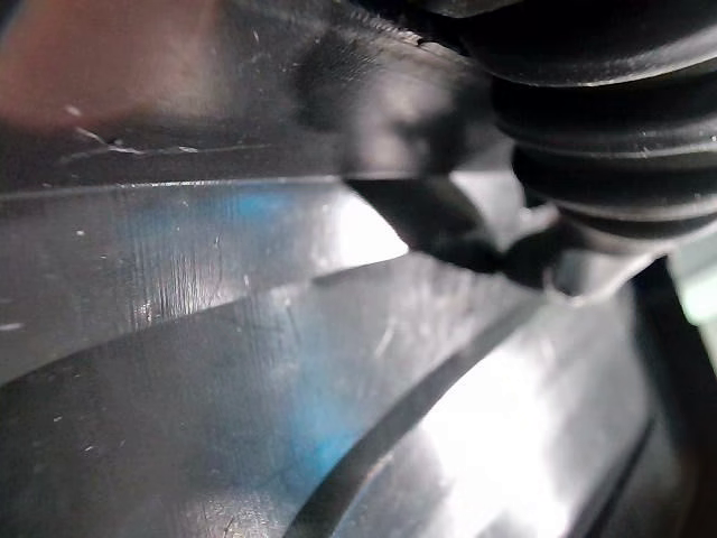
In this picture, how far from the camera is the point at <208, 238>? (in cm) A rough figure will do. 8 centimetres.
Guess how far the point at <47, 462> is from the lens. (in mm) It's about 62 millimetres away.
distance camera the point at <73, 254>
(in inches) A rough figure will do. Maybe 3 inches.
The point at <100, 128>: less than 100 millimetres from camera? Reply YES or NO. YES.
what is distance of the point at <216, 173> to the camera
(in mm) That's 85 millimetres.
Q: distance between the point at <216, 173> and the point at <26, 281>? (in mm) Straight line: 43 millimetres.
